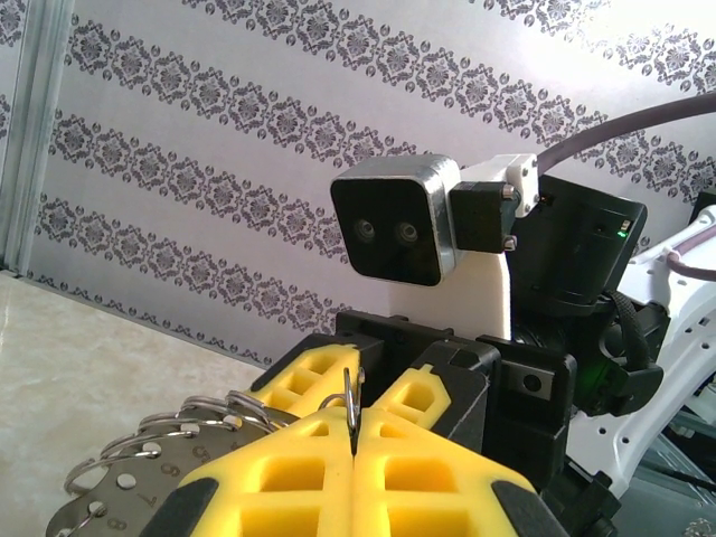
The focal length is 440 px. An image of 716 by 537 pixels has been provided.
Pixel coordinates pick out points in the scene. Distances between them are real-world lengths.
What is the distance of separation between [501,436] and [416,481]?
9.8 cm

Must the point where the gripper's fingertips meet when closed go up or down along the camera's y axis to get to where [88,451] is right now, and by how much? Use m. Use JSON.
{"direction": "down", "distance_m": 0.132}

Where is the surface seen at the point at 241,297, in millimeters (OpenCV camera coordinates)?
(-177, 40, 714)

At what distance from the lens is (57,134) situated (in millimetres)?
660

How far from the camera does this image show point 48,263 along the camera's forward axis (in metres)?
0.715

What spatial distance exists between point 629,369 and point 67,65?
775 mm

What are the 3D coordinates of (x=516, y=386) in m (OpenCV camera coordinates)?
(0.059, 0.041, 0.157)

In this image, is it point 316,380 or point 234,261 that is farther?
point 234,261

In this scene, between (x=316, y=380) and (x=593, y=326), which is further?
(x=593, y=326)

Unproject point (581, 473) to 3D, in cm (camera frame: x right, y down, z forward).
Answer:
(20.4, 17.8, 38.5)

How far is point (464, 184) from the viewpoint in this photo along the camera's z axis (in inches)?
5.97

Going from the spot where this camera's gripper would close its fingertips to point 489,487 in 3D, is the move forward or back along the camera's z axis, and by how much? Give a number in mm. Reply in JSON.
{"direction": "back", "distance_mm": 32}

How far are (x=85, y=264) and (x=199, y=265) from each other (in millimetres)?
191

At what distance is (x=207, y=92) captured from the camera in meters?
0.635

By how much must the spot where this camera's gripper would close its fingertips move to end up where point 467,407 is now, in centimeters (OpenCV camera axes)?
(3.2, 0.4, 3.1)

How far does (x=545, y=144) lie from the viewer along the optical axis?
63.4 cm

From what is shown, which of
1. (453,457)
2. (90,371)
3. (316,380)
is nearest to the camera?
(453,457)

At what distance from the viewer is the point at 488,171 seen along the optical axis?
0.163m

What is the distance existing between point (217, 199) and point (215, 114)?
12.4 cm

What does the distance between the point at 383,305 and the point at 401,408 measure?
0.580 meters

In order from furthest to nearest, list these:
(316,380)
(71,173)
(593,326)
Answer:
(71,173)
(593,326)
(316,380)

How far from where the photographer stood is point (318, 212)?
0.673 m

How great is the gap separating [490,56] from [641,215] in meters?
0.492

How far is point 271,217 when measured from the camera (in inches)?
26.72

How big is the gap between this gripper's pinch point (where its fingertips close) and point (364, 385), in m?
0.068

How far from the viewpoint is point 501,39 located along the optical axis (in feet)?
1.971

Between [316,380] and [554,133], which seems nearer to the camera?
[316,380]
